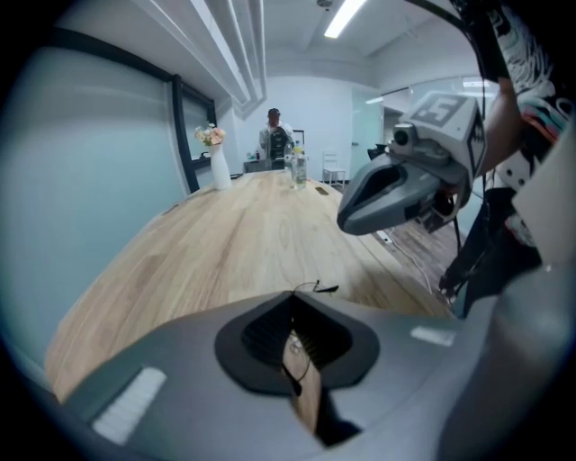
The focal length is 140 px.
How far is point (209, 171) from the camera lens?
1.590m

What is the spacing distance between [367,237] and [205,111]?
7.867ft

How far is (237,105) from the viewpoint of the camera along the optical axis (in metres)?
1.826

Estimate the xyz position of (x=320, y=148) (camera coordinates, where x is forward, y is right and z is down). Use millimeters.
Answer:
(2853, 710, -1823)

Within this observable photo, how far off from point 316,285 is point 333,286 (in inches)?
0.93

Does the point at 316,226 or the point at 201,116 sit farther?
the point at 201,116

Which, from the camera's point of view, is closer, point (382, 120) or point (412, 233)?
point (412, 233)

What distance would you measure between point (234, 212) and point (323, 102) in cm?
348.0

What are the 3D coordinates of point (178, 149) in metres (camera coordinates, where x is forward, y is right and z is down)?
(0.924, -1.011, -0.705)

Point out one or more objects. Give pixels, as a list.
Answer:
- glasses [317, 288]
- person [273, 135]

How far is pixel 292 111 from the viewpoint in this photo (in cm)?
240.7

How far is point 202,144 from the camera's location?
1411mm

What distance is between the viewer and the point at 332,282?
0.178 metres

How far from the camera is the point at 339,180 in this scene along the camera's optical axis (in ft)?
10.635

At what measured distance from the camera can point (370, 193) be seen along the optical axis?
14.0 cm

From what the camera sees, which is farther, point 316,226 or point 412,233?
point 412,233

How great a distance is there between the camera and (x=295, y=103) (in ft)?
7.655
